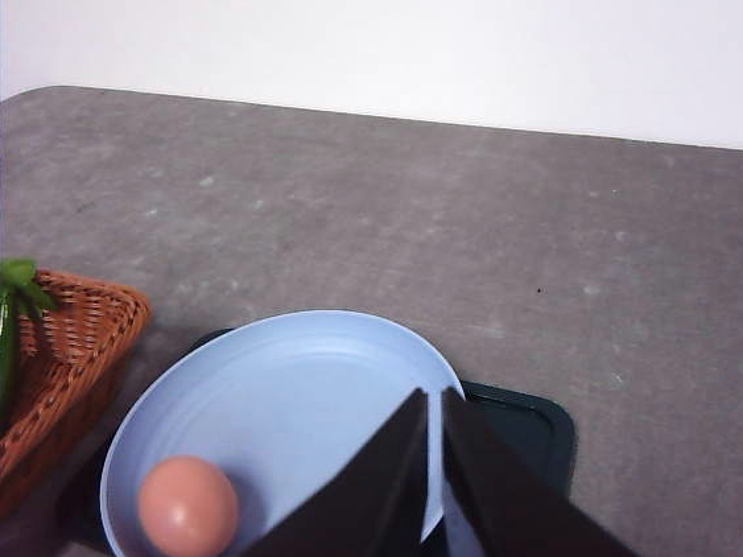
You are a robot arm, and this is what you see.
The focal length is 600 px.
<question>Which side of the image would the black tray at pixel [533, 425] move toward on its way to the light-blue plate at pixel [276, 401], the left or the right? Format: JSON</question>
<answer>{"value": "left"}</answer>
<question>What is the depth of the egg relative to the brown wicker basket at pixel [58, 355], as seen from the camera: farther or closer? Format: JSON</question>
<answer>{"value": "closer"}</answer>
<question>Moving the egg toward the black tray at pixel [533, 425]: is that a move to the left or to the right in this view? Format: JSON</question>
<answer>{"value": "right"}</answer>
<question>Versus the black tray at pixel [533, 425], is the brown wicker basket at pixel [58, 355] further right or further left in the image? Format: JSON</question>
<answer>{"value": "left"}</answer>
<question>As the frame is displayed, does the egg sit down or up from the light-blue plate at pixel [276, 401]? Format: JSON</question>
<answer>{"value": "down"}</answer>
<question>To get to the egg, does the brown wicker basket at pixel [58, 355] need to travel up or down in the frame? Format: JSON</question>
<answer>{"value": "down"}</answer>
<question>Would the robot find the egg too wide for its fingers, which open to 1.1 inches? Format: JSON</question>
<answer>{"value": true}</answer>
